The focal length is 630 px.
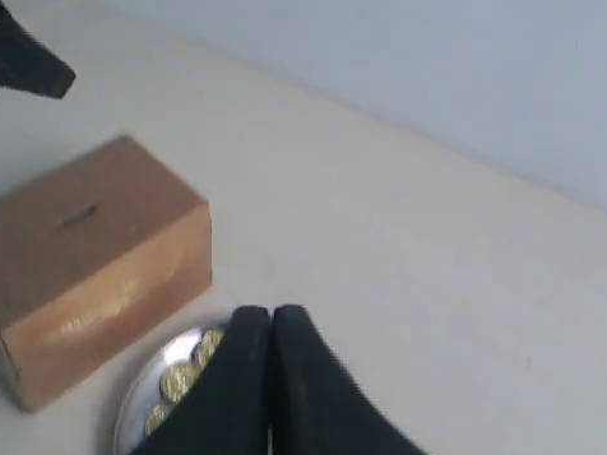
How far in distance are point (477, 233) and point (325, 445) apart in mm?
624

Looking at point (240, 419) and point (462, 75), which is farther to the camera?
point (462, 75)

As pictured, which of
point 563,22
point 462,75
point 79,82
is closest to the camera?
point 563,22

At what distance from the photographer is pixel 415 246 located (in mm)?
658

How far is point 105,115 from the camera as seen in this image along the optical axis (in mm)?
802

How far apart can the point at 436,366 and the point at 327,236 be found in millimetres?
174

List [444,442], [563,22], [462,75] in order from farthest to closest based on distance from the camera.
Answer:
[462,75]
[563,22]
[444,442]

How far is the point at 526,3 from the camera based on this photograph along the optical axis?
0.599 meters

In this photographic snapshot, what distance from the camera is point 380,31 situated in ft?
2.352

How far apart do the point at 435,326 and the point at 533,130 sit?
249 millimetres

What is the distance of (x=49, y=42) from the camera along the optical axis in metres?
0.921

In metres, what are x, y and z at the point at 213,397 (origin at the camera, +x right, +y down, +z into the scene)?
(-0.012, 0.022, 0.085)

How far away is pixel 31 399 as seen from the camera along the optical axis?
510 mm

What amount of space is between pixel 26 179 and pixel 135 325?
0.274 m

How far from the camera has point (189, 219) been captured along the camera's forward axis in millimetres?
536

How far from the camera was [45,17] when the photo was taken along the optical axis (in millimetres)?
976

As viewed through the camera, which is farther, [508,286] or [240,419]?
[508,286]

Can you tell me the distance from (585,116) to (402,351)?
0.984 ft

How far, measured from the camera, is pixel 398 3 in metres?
0.678

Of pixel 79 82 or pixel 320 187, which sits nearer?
pixel 320 187

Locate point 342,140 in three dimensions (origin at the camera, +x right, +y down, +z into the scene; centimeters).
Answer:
(4.8, -10.7, 77.3)

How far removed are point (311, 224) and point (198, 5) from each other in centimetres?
39.9

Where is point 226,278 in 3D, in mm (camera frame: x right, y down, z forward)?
(-76, 50, 624)
